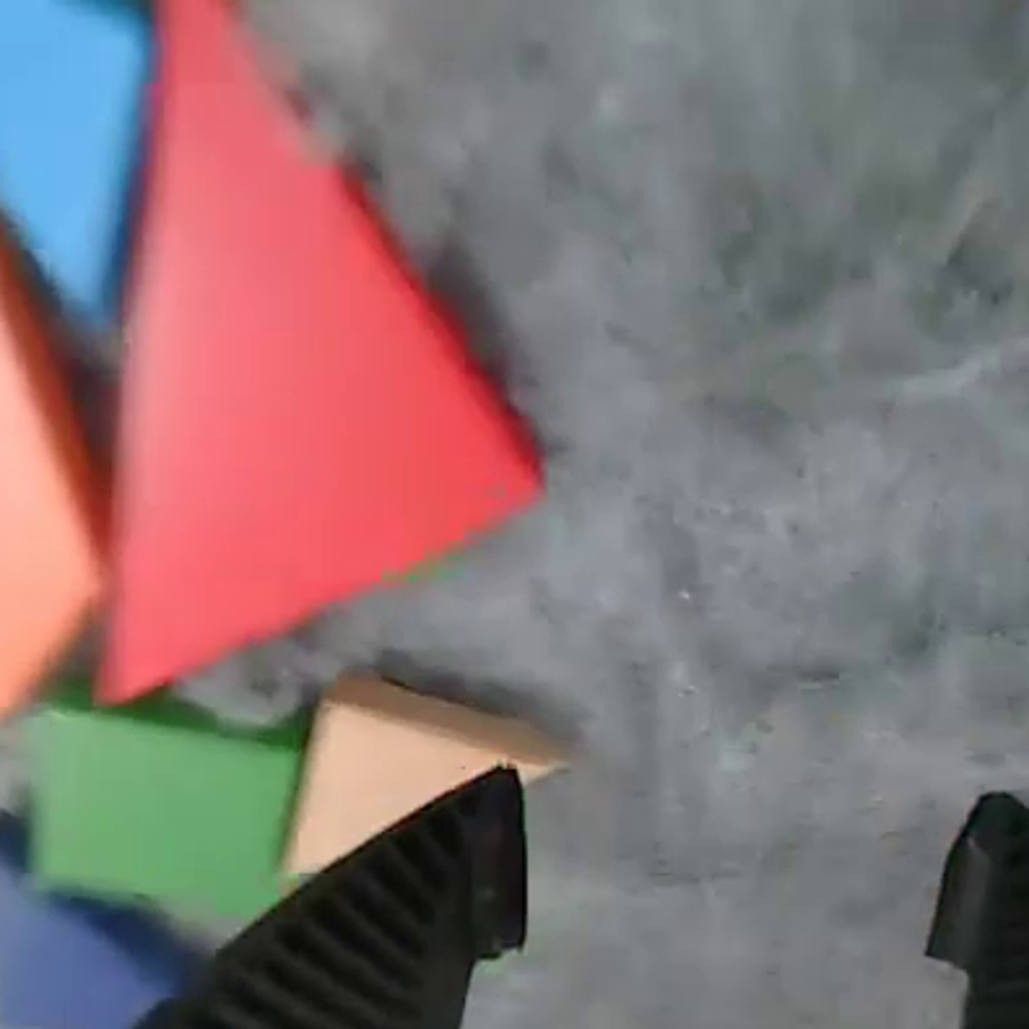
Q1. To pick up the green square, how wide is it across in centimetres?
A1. My estimate is 4cm.

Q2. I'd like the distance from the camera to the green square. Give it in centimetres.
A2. Around 17cm.

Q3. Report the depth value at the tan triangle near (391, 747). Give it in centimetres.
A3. 17cm.

